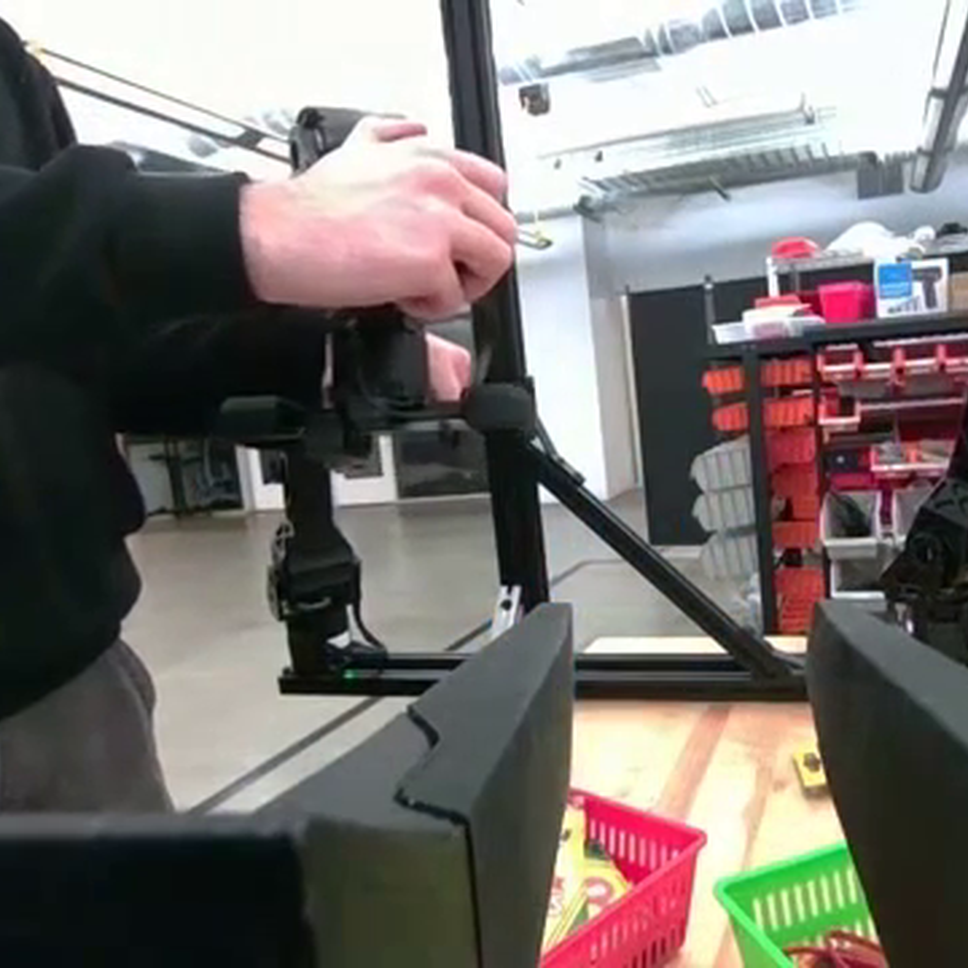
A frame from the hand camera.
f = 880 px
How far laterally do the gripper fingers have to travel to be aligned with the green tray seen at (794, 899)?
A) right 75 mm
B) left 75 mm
A)
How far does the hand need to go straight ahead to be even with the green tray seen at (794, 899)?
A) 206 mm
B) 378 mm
A)
